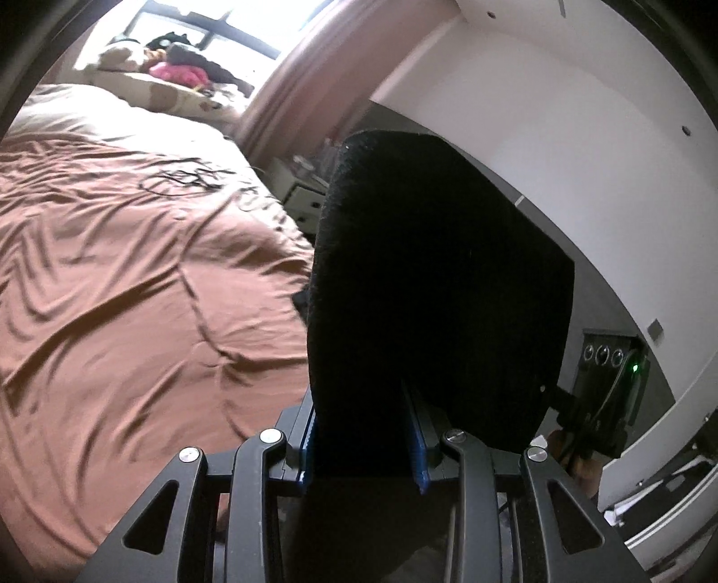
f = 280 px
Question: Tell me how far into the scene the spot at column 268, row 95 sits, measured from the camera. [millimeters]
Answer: 1120 mm

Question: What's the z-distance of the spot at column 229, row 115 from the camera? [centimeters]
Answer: 116.9 cm

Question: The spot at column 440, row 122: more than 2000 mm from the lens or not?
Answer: no

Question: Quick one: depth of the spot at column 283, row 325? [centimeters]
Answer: 52.6 cm

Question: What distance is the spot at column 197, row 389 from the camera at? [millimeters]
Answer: 317 mm

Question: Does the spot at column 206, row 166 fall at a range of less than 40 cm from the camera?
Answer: no

